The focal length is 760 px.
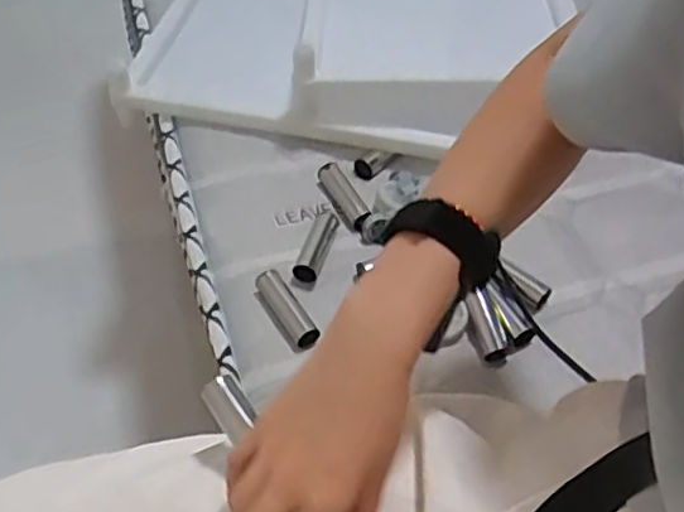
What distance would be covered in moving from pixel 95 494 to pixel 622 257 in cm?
48.4

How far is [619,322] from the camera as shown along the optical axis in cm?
66.8

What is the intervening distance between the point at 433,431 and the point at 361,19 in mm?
727

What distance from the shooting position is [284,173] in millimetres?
769

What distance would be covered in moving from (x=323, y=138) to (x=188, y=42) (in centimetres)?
25.8

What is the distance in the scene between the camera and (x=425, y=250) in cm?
40.0

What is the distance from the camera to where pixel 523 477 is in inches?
15.88

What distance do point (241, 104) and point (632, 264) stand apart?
552 millimetres

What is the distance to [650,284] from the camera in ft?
2.264

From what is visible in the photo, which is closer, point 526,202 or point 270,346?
point 526,202

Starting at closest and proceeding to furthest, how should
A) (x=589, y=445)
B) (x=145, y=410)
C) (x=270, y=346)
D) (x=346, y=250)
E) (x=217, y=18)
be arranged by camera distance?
(x=589, y=445), (x=270, y=346), (x=346, y=250), (x=217, y=18), (x=145, y=410)

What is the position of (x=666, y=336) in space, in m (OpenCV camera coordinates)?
(0.161, 0.040, 0.376)

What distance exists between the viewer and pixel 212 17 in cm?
94.0

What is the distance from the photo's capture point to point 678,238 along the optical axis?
707mm

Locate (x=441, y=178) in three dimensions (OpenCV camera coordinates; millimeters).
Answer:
(55, -43, 420)

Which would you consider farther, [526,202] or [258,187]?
[258,187]

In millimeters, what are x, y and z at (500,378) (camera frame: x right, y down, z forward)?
(129, 100, 617)

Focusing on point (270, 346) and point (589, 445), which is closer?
point (589, 445)

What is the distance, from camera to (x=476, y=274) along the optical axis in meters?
0.410

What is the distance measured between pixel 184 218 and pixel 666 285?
45.4cm

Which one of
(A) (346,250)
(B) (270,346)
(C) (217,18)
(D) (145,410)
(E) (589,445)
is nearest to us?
(E) (589,445)

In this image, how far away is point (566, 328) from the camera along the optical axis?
2.165 feet

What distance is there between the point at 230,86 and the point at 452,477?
0.701m
